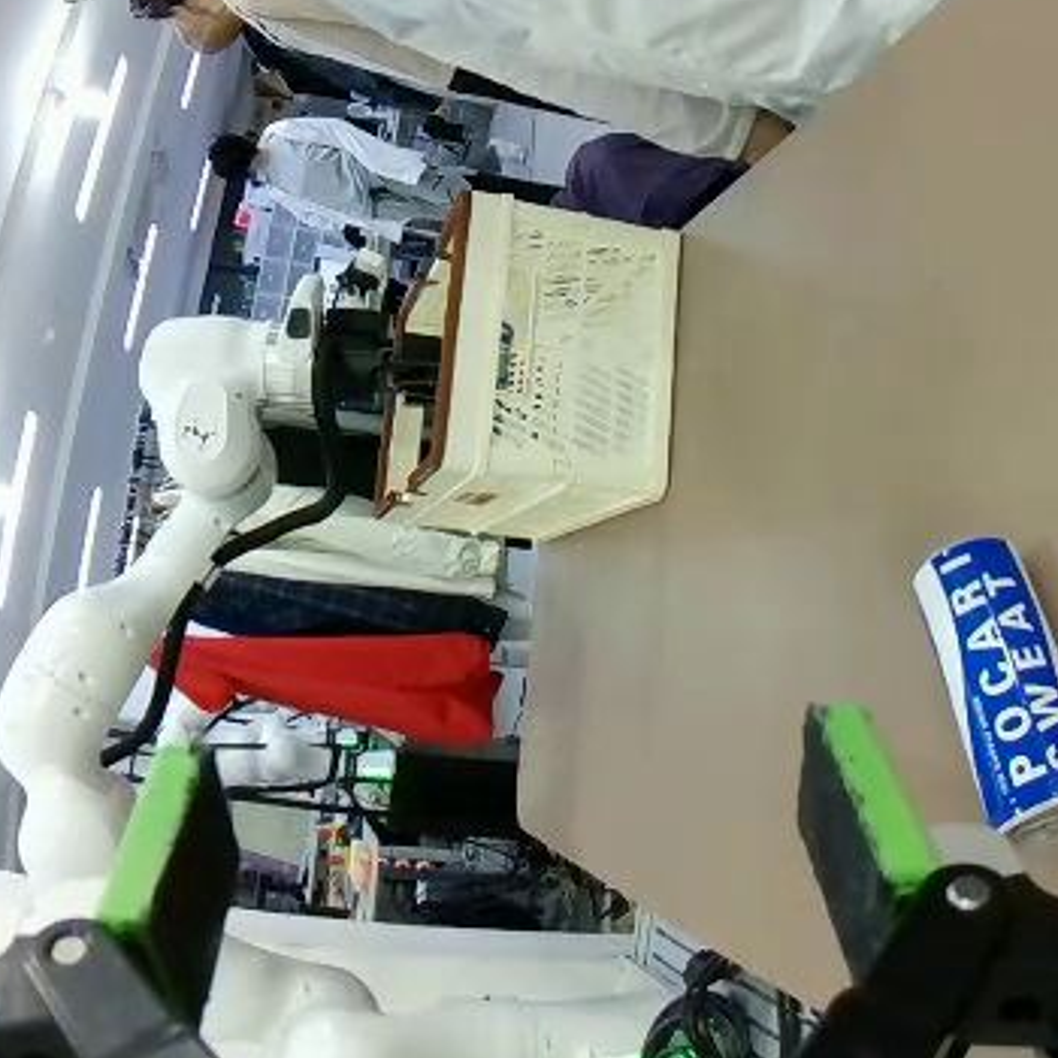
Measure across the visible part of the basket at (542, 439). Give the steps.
Physical size ≈ 20.1 cm
Opposite edges: (441, 359), (669, 384)
Apparent size = √((669 − 441)² + (384 − 359)²) = 229 px
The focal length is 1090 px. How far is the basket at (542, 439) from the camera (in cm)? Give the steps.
Depth = focal length × physical size / apparent size = 1090 × 20.1 / 229 = 95.7 cm
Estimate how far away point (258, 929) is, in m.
2.02
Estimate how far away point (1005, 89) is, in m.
0.53
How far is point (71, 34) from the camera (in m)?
4.97
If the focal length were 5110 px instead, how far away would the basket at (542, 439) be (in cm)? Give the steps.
Depth = focal length × physical size / apparent size = 5110 × 20.1 / 229 = 448.5 cm
